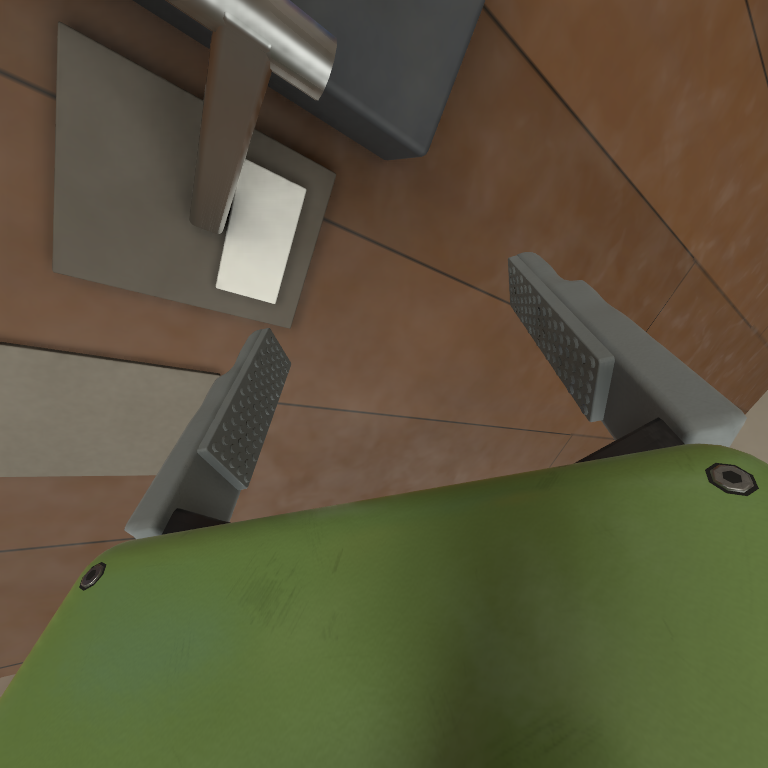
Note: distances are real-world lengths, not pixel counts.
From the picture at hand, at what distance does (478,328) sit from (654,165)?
0.225 meters

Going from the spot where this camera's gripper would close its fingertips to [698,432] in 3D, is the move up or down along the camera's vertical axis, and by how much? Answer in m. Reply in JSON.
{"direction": "down", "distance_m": 0.038}

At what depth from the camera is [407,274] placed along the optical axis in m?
0.250

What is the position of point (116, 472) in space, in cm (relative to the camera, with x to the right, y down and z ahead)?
(-18.7, 6.2, 22.4)

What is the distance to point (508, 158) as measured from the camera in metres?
0.239

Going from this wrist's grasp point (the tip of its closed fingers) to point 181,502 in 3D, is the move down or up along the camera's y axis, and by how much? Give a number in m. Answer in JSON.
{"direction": "down", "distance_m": 0.061}

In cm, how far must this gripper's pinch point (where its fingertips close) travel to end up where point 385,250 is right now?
11.2

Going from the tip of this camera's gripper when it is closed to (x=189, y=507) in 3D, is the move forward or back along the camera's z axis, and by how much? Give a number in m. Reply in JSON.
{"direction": "back", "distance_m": 0.056}

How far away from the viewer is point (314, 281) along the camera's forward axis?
8.74 inches

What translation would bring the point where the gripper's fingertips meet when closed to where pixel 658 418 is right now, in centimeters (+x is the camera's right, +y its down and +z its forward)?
(5.2, 3.7, -8.1)

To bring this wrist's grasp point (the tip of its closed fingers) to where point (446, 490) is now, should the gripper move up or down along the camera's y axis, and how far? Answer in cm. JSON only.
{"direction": "down", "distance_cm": 4.6}

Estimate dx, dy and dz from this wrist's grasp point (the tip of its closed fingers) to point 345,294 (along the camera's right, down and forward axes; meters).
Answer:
(-0.030, -0.036, 0.093)

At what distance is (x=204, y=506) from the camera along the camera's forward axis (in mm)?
92

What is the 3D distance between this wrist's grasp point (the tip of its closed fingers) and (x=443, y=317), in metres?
0.154

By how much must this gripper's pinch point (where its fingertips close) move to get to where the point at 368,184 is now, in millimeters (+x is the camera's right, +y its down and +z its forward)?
(-12, -98, 64)

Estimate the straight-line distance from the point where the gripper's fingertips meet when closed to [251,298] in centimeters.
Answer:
10.7

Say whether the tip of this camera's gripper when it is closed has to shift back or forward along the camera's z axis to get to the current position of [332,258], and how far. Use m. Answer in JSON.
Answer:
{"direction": "forward", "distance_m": 0.077}

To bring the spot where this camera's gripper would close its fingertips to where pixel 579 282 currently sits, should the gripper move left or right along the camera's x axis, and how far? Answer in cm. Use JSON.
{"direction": "right", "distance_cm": 5.8}

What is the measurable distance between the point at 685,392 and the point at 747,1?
17.29 inches

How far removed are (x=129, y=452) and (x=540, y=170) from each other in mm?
371
